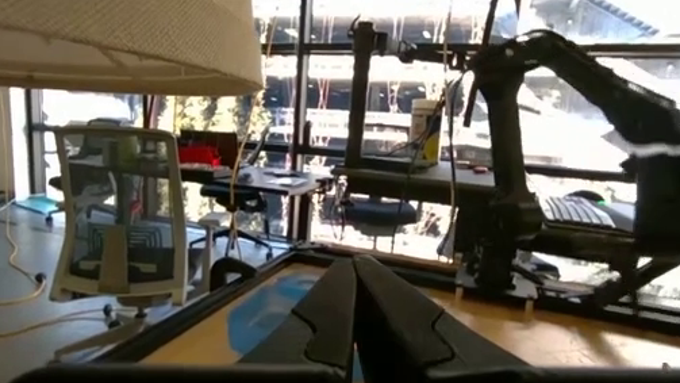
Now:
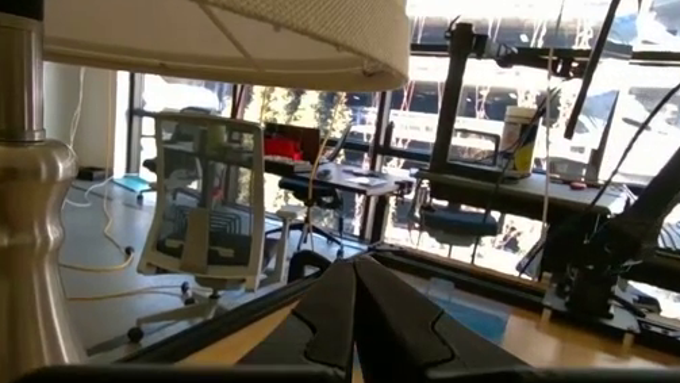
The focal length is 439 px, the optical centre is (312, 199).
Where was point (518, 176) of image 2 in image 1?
[427, 165]
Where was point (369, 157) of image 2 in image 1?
[290, 157]
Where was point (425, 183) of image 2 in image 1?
[342, 179]
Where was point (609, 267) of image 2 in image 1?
[508, 242]
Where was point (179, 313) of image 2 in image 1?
[104, 338]
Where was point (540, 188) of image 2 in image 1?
[446, 175]
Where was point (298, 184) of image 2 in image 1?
[220, 190]
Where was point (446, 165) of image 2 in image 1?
[361, 160]
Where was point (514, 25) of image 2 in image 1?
[416, 22]
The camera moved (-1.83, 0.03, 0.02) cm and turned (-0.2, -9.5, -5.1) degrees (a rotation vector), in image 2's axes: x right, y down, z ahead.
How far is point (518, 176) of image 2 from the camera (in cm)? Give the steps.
Same point in image 1: (427, 165)
Lens distortion: small
Without the rotation = (427, 165) rotated by (0.2, 9.5, 5.1) degrees = (512, 176)
Disparity in x = 512 - 518 = -6 px, too small to triangulate
Depth by eye ≈ 117.3 cm
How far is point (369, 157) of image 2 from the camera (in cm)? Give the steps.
Same point in image 1: (290, 157)
Lens distortion: small
Without the rotation = (290, 157) rotated by (0.2, 9.5, 5.1) degrees = (367, 157)
Disparity in x = 367 - 369 = -2 px, too small to triangulate
Depth by eye ≈ 354.9 cm
